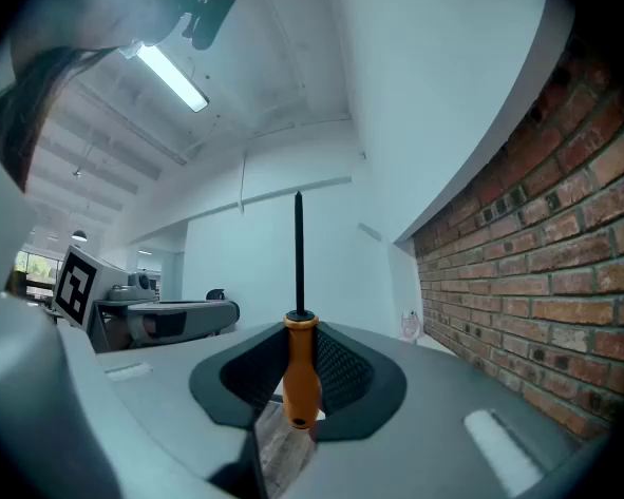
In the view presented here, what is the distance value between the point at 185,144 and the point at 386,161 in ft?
10.104

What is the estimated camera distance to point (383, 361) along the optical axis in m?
0.058

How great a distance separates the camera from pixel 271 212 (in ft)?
5.294

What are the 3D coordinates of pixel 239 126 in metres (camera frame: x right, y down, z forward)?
(-1.039, -1.796, 1.813)

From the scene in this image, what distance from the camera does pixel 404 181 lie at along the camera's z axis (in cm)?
71.1

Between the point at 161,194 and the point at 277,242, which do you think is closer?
the point at 277,242

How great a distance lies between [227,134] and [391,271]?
2861mm

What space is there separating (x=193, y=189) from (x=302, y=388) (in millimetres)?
2836

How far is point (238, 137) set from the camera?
2003 millimetres

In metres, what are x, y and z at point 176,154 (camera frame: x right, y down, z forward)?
(-2.311, -1.641, 1.947)

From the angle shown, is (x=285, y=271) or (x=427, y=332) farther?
(x=285, y=271)

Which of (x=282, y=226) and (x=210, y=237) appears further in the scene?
(x=210, y=237)

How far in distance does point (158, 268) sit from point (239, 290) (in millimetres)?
3779

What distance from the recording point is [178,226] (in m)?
2.069

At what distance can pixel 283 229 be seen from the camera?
153.7 cm

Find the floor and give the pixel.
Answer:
[279, 443]

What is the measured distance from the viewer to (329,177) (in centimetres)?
148.2

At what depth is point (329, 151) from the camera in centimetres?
155.7

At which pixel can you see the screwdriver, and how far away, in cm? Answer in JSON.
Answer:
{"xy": [302, 384], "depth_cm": 9.8}
